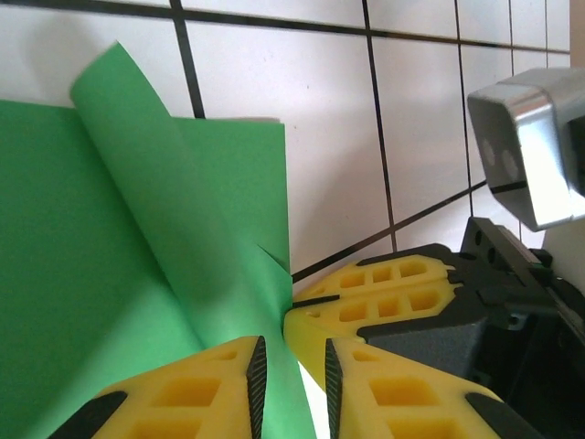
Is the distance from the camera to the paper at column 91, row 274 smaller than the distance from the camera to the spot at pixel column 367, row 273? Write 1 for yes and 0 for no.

1

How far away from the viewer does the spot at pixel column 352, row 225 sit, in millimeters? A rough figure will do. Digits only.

174

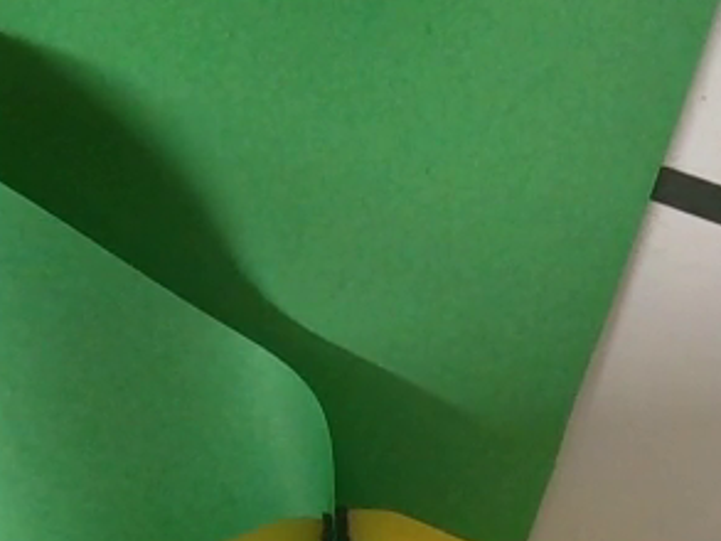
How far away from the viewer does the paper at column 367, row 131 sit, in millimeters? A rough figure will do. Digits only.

110

